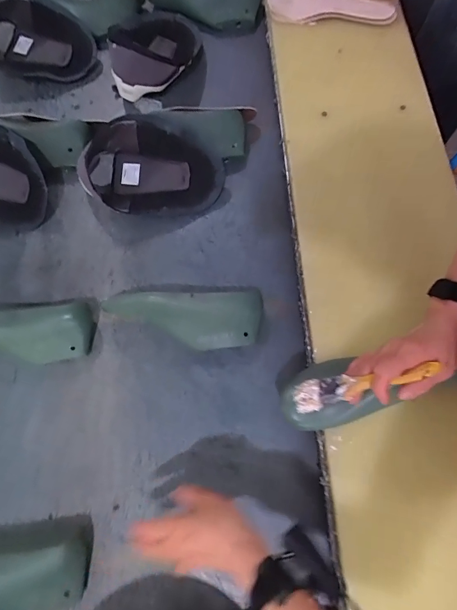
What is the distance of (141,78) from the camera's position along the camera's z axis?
68.4 centimetres

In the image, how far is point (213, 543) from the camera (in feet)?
1.22

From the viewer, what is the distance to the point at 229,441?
0.55 m

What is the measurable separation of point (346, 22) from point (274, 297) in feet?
1.93

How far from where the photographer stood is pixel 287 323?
60.6cm

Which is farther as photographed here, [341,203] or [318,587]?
[341,203]

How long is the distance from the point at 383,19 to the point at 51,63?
67.9cm

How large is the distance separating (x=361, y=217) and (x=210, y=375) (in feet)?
1.19

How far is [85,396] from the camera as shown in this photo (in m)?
0.56

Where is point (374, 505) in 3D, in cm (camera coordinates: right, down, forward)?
(19.9, 27.3, 50.3)

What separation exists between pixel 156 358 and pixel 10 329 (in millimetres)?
223

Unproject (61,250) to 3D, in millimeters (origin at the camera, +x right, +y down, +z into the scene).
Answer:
(-293, -95, 644)

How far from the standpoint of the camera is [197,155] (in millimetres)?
666

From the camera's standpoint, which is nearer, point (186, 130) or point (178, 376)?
point (178, 376)

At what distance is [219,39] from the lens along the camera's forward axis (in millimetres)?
809

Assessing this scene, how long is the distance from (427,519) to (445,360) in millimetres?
249

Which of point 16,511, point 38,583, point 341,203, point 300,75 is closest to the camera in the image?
point 38,583

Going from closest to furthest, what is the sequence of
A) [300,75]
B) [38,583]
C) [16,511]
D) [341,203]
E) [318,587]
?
[318,587] → [38,583] → [16,511] → [341,203] → [300,75]

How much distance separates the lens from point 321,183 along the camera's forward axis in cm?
63.6

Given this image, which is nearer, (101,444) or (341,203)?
(101,444)

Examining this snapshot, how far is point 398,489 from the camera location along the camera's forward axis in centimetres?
51.0

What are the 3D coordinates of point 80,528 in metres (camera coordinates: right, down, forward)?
(-0.203, 0.306, 0.497)

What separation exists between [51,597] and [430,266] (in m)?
0.72
